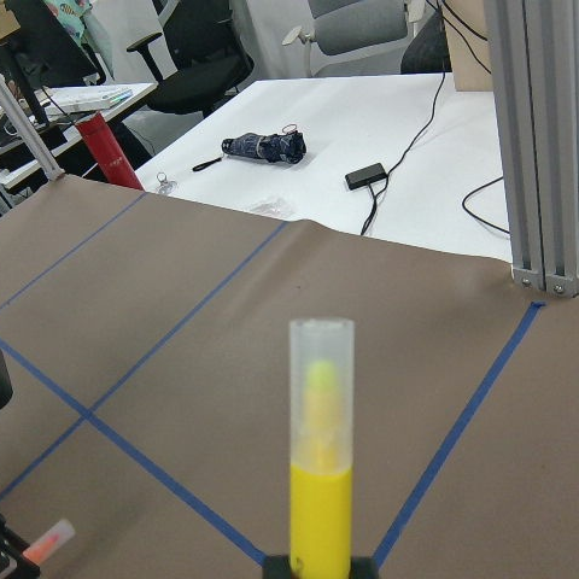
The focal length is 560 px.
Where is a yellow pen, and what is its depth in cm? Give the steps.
Location: (321, 343)
Edge pixels: (291, 448), (352, 448)
Size in the image = 352 - 291 = 61 px
Actual size ~ 1.5 cm
Depth = focal length * actual size / size in the image = 560 * 1.5 / 61 = 13.8 cm
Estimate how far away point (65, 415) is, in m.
0.701
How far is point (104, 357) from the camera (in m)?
0.763
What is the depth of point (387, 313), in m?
0.633
